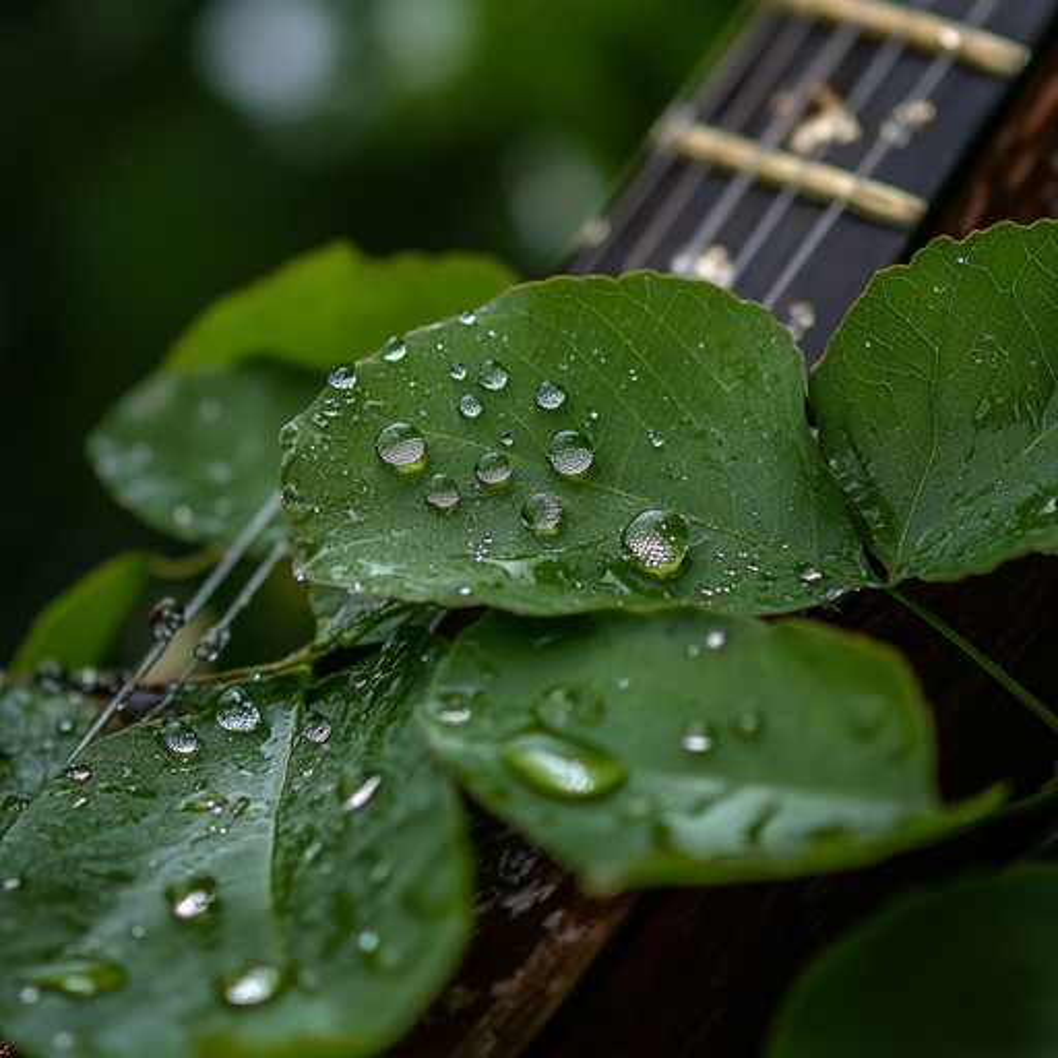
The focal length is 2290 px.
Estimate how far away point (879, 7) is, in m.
0.42
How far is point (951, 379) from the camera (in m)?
0.28
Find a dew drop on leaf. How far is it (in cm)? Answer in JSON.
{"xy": [563, 767], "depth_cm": 24.1}
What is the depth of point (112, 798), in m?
0.27
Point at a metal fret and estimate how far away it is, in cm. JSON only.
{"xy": [794, 172], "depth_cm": 39.3}
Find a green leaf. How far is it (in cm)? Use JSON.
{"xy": [573, 459], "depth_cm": 28.0}
